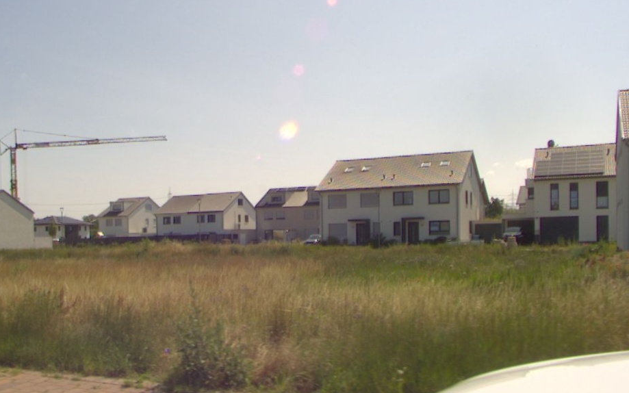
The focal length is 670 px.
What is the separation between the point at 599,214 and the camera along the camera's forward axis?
62488 millimetres

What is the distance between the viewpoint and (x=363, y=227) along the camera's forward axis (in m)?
69.8

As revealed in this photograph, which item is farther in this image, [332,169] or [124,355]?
[332,169]

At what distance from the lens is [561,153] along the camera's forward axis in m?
68.3

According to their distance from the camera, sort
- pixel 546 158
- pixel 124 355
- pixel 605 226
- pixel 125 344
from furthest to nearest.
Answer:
pixel 546 158
pixel 605 226
pixel 125 344
pixel 124 355

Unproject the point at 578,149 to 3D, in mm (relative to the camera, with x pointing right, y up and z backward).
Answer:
(24206, 4010, -68237)

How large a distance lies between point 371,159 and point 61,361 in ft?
229

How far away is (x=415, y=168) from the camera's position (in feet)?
235

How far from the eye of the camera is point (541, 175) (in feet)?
211

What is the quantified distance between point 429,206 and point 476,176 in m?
11.0

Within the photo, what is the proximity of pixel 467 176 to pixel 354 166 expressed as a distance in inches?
467

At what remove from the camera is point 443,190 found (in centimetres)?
6728

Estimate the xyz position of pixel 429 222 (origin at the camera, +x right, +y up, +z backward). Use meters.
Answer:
(10.80, -2.50, -67.58)

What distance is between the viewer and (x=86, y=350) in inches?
272

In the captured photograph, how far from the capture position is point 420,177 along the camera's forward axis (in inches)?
2719

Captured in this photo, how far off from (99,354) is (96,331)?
0.48 meters

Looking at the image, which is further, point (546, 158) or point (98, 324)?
point (546, 158)

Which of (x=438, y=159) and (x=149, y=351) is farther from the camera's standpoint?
(x=438, y=159)

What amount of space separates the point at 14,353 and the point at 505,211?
228 feet

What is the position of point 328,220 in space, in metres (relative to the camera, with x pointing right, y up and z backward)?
(1.28, -2.51, -71.04)

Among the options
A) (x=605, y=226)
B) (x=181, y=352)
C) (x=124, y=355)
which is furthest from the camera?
(x=605, y=226)

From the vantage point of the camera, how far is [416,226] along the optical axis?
68001 mm

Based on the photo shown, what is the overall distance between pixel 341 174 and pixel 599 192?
24.2 meters
